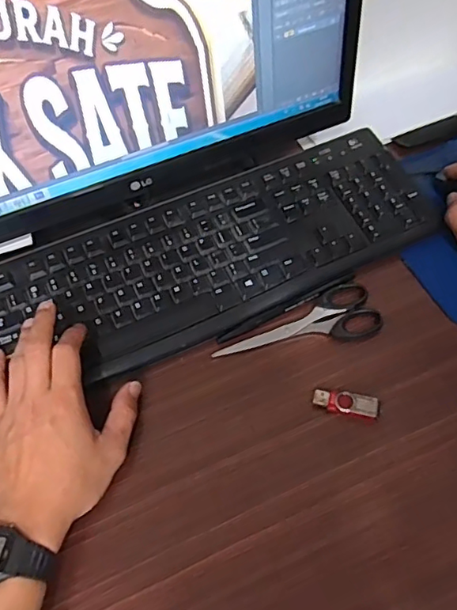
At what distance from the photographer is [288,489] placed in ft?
1.318

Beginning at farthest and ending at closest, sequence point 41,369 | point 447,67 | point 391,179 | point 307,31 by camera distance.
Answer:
point 447,67 → point 391,179 → point 307,31 → point 41,369

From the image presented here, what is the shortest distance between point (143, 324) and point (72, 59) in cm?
21.5

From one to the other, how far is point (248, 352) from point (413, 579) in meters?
0.216

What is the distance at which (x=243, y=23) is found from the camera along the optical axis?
42.0 cm

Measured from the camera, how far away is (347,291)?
0.496 m

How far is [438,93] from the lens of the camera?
30.23 inches

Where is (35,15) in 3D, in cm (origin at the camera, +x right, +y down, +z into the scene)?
(-12.7, -19.0, 35.9)

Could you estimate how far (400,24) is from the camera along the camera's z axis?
75.1 centimetres

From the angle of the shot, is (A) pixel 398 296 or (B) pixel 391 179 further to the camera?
(B) pixel 391 179

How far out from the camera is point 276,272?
0.497 m

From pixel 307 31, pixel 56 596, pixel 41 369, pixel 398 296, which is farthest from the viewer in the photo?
pixel 398 296

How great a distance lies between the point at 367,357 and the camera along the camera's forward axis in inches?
18.19

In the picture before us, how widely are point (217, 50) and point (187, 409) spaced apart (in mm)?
293

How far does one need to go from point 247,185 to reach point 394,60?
0.401m

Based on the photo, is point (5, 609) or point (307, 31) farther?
point (307, 31)

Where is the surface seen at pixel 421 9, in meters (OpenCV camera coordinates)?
(0.259, -0.393, 0.721)

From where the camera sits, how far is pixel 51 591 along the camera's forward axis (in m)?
0.359

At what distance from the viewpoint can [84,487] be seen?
384 millimetres

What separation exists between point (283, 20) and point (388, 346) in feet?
0.933

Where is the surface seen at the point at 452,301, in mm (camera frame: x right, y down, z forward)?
(209, -3, 488)

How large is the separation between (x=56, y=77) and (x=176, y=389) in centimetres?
26.1

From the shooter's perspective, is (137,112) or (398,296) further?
(398,296)
